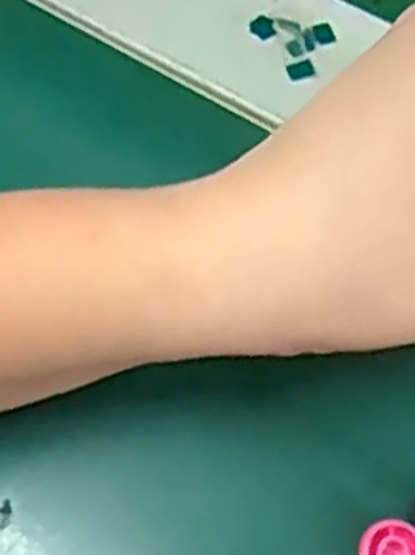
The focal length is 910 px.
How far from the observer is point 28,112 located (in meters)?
0.28

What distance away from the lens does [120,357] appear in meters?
0.19

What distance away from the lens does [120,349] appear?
0.19 m

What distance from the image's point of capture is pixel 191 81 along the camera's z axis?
277mm

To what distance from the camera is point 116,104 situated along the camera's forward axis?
0.907 ft

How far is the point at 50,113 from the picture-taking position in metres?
0.28

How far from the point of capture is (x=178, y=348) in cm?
18.7

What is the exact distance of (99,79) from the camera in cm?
27.7

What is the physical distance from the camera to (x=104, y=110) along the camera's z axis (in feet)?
0.91

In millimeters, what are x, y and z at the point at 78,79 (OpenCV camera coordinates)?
(-40, -61, 277)
